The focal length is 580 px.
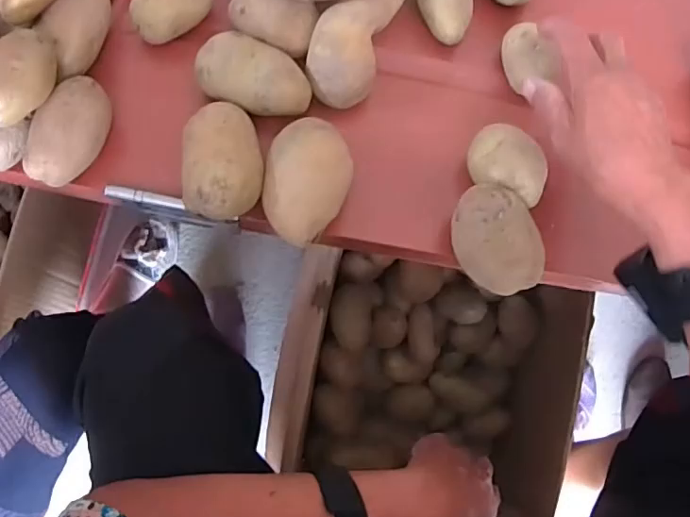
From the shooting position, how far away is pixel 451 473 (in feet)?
1.291

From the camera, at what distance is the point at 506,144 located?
39.3 cm

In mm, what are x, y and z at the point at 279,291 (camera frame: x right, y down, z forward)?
(-94, 46, 823)

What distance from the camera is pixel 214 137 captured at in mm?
368

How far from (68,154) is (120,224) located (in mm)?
452

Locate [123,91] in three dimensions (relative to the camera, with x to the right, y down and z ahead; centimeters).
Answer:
(-18.6, -13.4, 44.2)

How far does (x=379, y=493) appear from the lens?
349 mm

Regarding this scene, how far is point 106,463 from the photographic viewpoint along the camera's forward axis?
349 mm

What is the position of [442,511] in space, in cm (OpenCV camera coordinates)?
(6.2, 17.1, 36.2)

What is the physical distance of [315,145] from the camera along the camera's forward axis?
14.85 inches

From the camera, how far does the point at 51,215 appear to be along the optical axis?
58.1 cm

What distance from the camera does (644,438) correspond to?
47.7 centimetres

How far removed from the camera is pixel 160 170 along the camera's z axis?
0.439 metres
